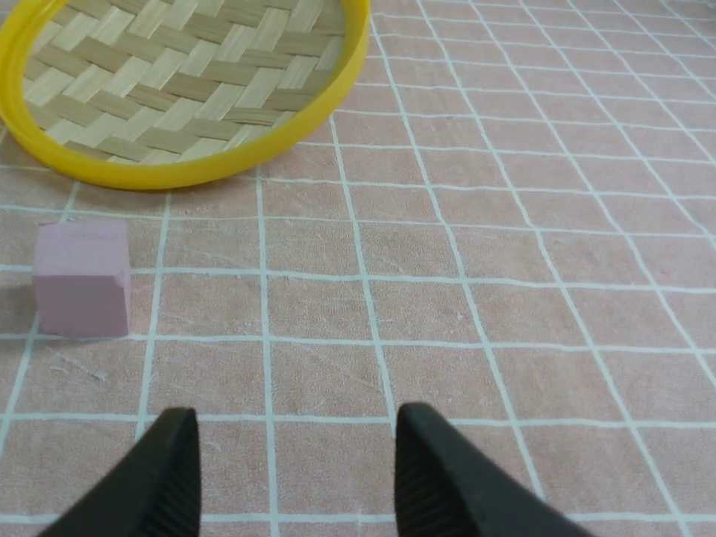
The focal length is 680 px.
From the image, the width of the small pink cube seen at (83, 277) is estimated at 3.6 cm.
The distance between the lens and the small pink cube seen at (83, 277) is 26.1 cm.
